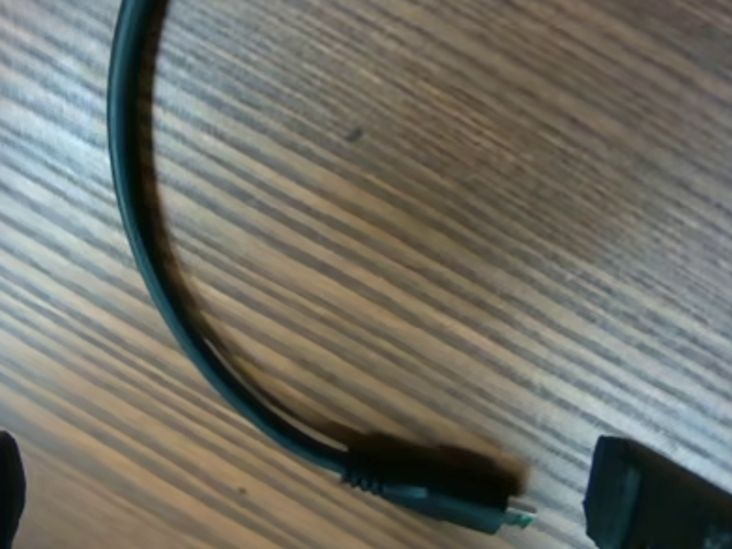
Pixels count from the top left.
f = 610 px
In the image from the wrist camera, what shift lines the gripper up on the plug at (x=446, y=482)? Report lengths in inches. Right 1.2 inches, down 1.6 inches
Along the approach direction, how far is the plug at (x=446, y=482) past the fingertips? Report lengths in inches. 1.4 inches
